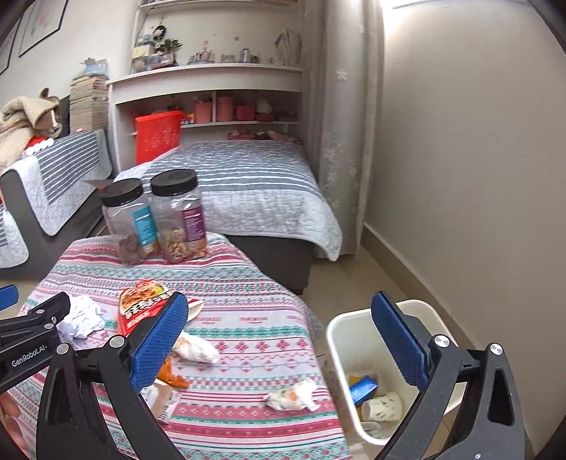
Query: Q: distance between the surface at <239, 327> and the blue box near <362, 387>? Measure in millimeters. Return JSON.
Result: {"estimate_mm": 319}
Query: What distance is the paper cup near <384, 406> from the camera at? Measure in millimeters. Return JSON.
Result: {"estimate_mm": 338}
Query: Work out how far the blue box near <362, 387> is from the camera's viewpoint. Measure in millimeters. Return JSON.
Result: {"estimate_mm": 380}
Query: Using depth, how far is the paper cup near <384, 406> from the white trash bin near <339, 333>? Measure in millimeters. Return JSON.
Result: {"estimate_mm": 247}
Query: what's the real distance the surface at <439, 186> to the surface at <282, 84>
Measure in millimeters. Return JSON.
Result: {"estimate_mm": 775}
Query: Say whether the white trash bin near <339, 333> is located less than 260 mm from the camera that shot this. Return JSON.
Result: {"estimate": false}
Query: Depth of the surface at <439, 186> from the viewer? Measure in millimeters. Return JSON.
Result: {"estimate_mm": 553}
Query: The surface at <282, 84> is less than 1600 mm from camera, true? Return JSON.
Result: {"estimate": true}
